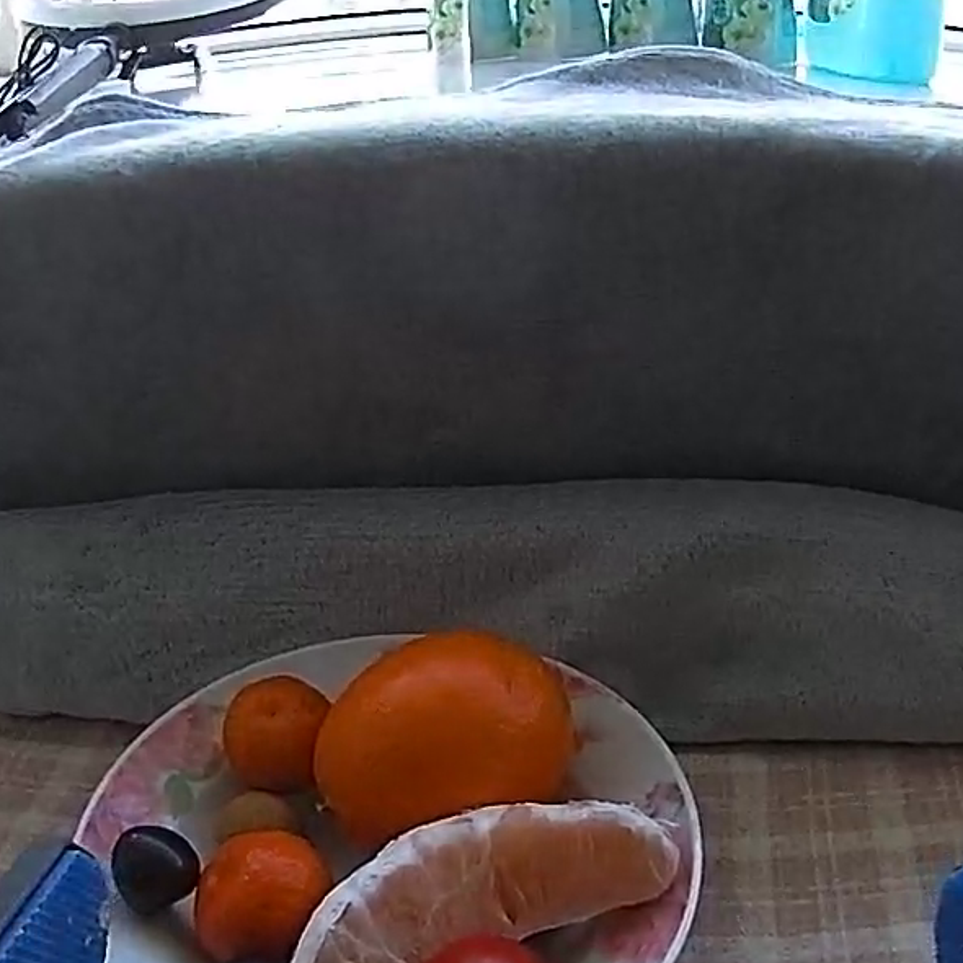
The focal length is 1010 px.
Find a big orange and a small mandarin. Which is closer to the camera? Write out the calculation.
Big orange: pixel (448, 740), depth ≈ 26.3 cm
Small mandarin: pixel (276, 727), depth ≈ 29.2 cm
Comparison: 26.3 < 29.2
Answer: big orange
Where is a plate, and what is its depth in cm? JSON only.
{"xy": [640, 756], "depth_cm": 29.3}
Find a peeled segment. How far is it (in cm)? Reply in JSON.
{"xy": [493, 887], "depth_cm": 23.8}
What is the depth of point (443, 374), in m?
0.329
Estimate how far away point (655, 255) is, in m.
0.302
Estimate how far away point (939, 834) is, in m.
0.296
